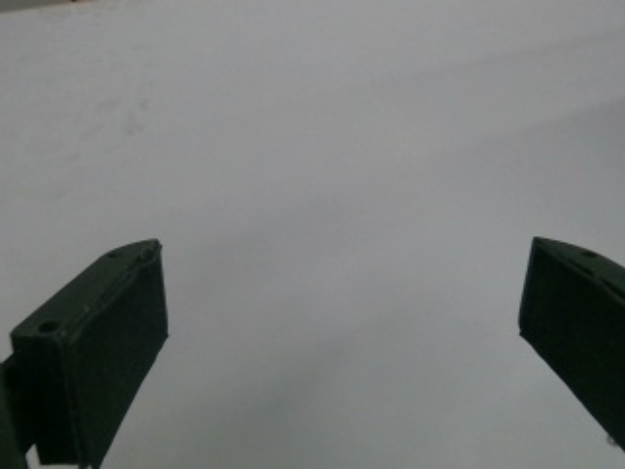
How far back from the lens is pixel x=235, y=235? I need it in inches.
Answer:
Seen from the camera, pixel x=235, y=235 lies at a depth of 6.9 in.
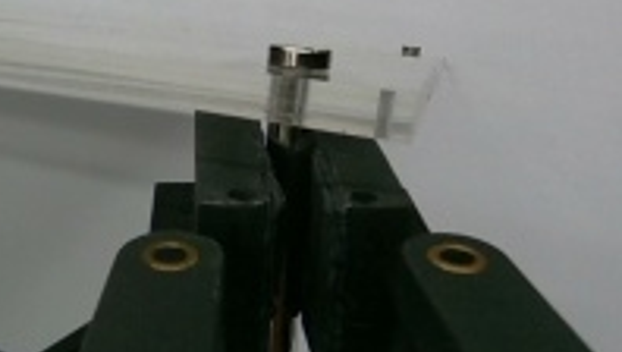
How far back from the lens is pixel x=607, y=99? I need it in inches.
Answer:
Seen from the camera, pixel x=607, y=99 lies at a depth of 11.3 in.
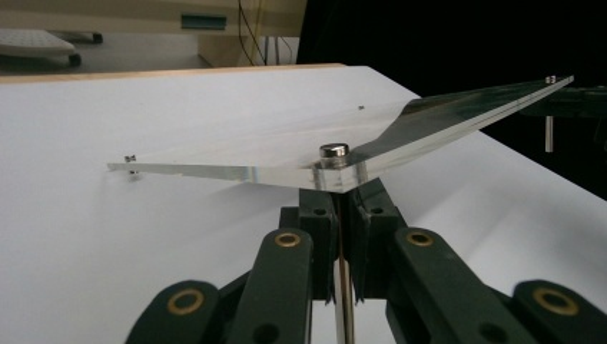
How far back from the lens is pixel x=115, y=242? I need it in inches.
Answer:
Seen from the camera, pixel x=115, y=242 lies at a depth of 7.8 in.
